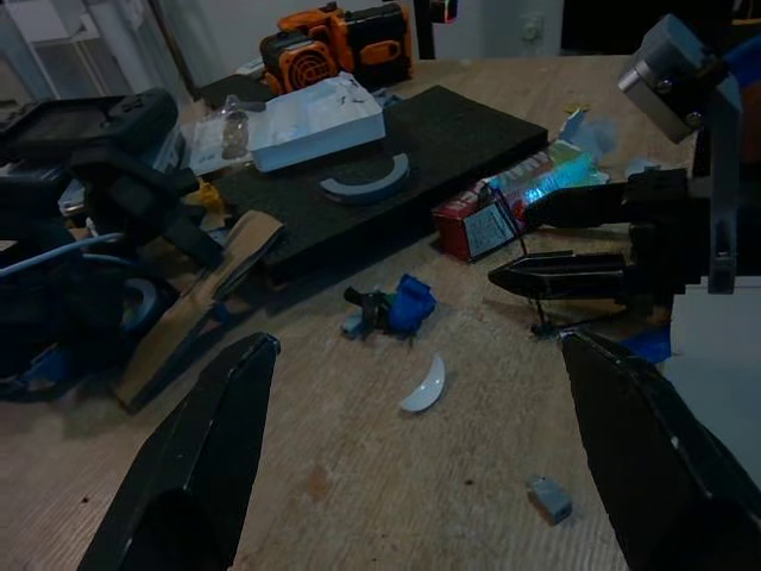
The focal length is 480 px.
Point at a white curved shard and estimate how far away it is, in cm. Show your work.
Position in the image: (426, 393)
Edges: (410, 412), (444, 366)
Apparent size = sqrt((444 - 410)**2 + (412 - 366)**2) = 57 px
Actual size ~ 3.1 cm
Depth = focal length * actual size / apparent size = 480 * 3.1 / 57 = 26.1 cm
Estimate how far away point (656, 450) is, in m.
0.07
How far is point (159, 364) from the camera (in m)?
0.28
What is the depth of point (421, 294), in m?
0.28
